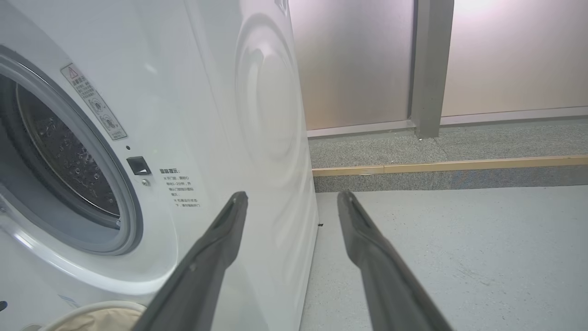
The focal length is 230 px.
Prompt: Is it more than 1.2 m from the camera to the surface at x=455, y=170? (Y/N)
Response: N

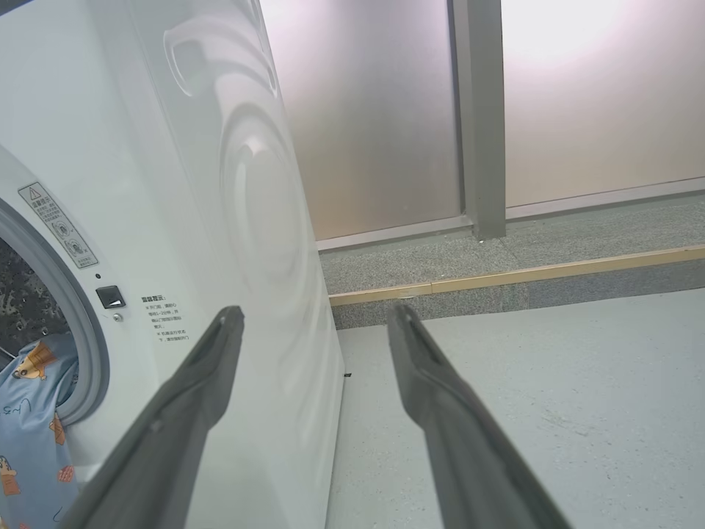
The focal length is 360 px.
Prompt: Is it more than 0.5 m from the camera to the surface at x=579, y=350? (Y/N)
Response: Y

